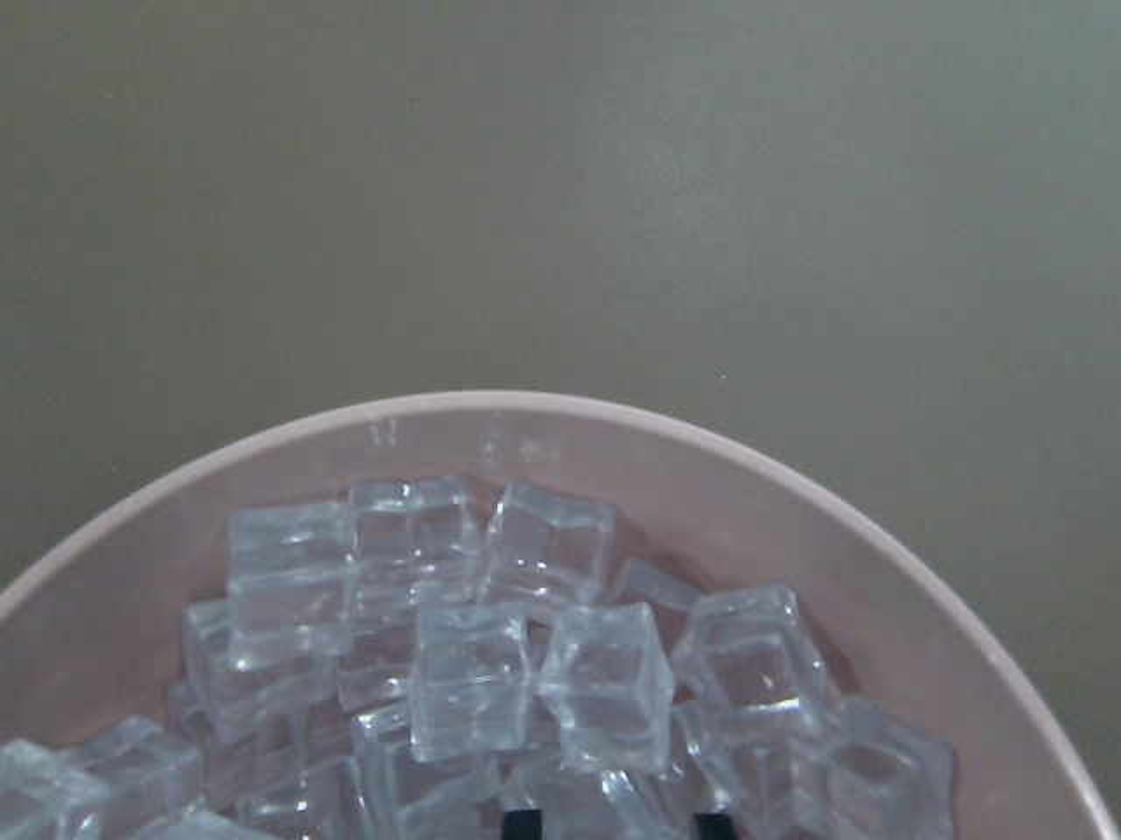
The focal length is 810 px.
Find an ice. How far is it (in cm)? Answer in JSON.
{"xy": [605, 683], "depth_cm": 16.0}
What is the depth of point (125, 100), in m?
0.277
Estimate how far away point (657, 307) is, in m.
0.258
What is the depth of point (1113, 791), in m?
0.215
